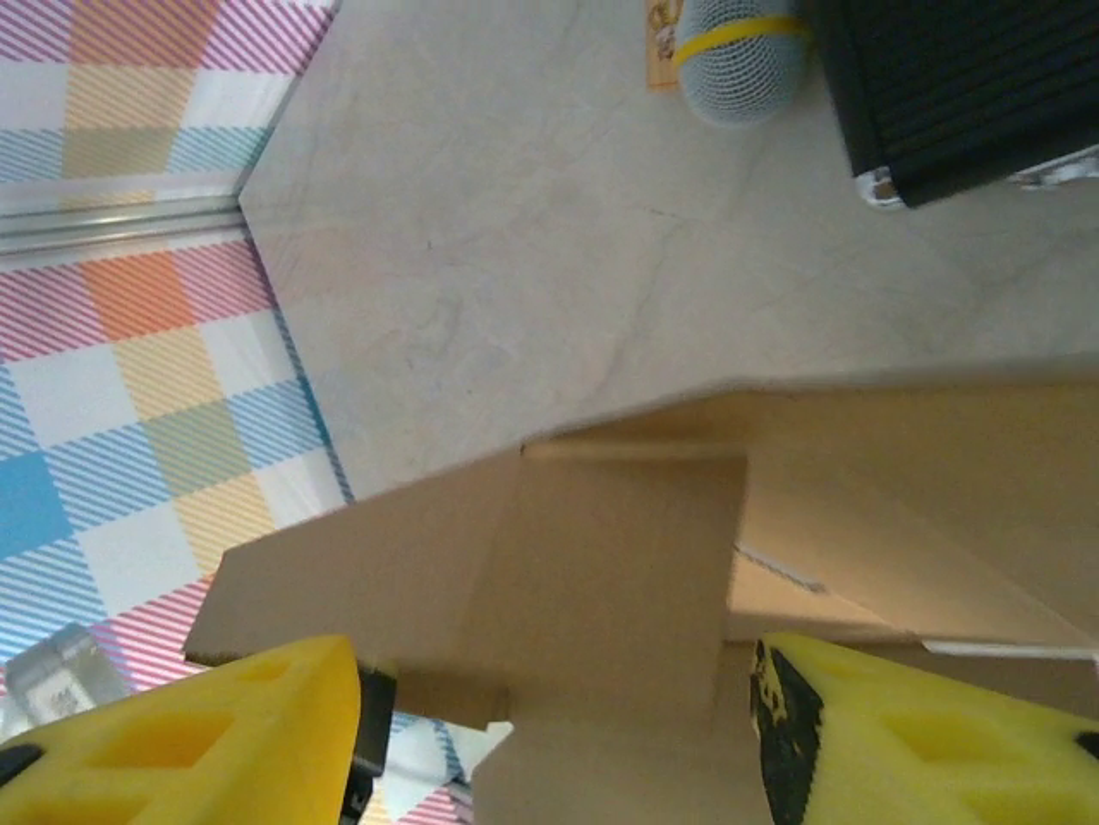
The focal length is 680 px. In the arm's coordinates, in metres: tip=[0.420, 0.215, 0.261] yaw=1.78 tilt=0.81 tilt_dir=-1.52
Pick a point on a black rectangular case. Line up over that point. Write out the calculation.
Black rectangular case: at (962, 86)
Going straight down, the gripper lands at: (552, 669)
Offset right in the picture ≈ -0.014 m (measured parallel to the ground, though from here the point appears right of the landing spot)
Offset up in the picture ≈ 0.086 m
Picture right, in the arm's axes = (cos(yaw), sin(yaw)) = (cos(1.78), sin(1.78)) = (-0.208, 0.978)
Picture up, in the arm's axes = (-sin(yaw), cos(yaw)) = (-0.978, -0.208)
Move = offset right · picture right + offset up · picture up = -0.014 · (-0.208, 0.978) + 0.086 · (-0.978, -0.208) = (-0.081, -0.032) m
Target = tip + move = (0.420, 0.215) + (-0.081, -0.032) = (0.339, 0.183) m
Length of the move = √((-0.081)² + (-0.032)²) = 0.087 m
Lined up already (within 0.02 m)? 0.087 ≥ 0.02, so no
